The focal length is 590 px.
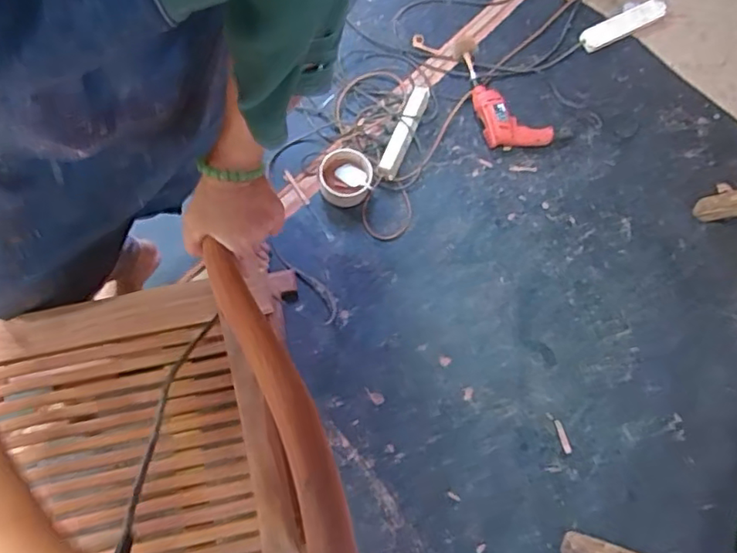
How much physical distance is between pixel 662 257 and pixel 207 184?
1184mm

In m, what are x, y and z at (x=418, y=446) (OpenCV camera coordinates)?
(0.100, 0.346, 1.274)

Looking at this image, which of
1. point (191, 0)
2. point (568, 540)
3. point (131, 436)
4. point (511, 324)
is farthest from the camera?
point (511, 324)

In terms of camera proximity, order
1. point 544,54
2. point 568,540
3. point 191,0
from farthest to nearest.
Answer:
1. point 544,54
2. point 568,540
3. point 191,0

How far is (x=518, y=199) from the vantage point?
1429 millimetres

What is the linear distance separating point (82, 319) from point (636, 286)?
1.160 metres

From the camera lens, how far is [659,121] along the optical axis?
4.983 feet

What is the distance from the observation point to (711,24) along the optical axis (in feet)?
5.200

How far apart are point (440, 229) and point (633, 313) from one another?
46.6 cm

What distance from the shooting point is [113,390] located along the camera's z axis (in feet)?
2.576

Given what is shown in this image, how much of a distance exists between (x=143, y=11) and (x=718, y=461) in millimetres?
1379

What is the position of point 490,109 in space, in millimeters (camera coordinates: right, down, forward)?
(297, -417, 1428)

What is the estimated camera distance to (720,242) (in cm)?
141.8

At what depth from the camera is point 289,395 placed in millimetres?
485

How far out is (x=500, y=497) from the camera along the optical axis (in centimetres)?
125.7

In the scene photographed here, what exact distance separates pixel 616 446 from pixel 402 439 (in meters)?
0.440

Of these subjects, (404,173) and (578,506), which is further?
(404,173)

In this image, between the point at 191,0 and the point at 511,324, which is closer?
the point at 191,0

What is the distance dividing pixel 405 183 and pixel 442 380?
46.4 cm

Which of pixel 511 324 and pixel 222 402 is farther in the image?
pixel 511 324

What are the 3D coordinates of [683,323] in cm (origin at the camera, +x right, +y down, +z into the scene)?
(70.1, 9.8, 137.4)

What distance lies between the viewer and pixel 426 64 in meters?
1.501

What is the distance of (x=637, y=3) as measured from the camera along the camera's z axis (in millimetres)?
1550
